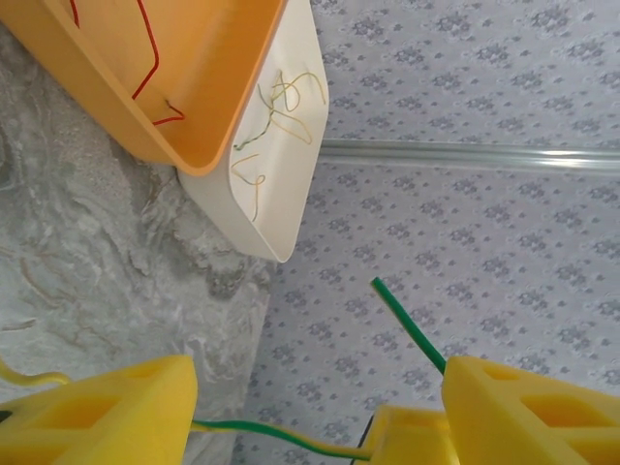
nearest to cam (point (461, 363)|point (500, 332)) = Point (461, 363)
point (184, 94) range from camera = 40.5 cm
deeper object, point (490, 220) vs point (136, 439) = Point (490, 220)
camera-nearest of point (534, 82) and point (192, 127) = Point (192, 127)
estimated 3D distance, point (461, 363) to point (490, 220) = 77.0 cm
estimated 3D distance, point (534, 82) to point (184, 94) = 57.2 cm
